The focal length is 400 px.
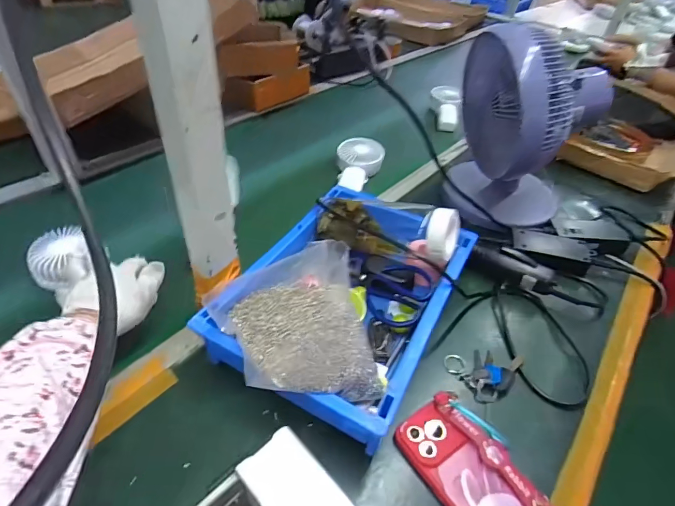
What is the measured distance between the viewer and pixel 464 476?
1.260ft

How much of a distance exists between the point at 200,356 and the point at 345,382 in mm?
195

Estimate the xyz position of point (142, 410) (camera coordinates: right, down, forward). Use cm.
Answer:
(-20.0, 16.1, 41.4)

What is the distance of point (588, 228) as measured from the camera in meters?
0.63

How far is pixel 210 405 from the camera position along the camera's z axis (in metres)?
0.43

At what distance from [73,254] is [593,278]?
71.3 cm

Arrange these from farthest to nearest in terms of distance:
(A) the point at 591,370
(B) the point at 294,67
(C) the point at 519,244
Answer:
(B) the point at 294,67, (C) the point at 519,244, (A) the point at 591,370

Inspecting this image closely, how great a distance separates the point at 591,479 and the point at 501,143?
41.5 cm

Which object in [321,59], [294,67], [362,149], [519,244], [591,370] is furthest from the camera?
[321,59]

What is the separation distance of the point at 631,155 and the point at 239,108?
83.6cm

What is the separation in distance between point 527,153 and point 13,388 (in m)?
0.60

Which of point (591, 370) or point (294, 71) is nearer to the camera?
point (591, 370)

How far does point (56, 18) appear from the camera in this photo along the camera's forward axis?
80.0cm

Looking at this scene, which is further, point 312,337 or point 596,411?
point 596,411

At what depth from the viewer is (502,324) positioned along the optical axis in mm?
534

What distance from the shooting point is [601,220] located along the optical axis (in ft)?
2.15

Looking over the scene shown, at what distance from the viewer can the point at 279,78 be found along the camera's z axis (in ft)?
3.06

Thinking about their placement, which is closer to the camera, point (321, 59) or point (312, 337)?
point (312, 337)

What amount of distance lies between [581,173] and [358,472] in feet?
2.59

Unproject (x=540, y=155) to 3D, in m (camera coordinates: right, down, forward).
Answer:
(0.283, -0.135, 0.563)

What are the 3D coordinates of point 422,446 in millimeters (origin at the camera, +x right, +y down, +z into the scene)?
(85, 192, 402)

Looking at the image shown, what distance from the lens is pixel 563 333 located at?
0.53m

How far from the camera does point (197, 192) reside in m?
0.37
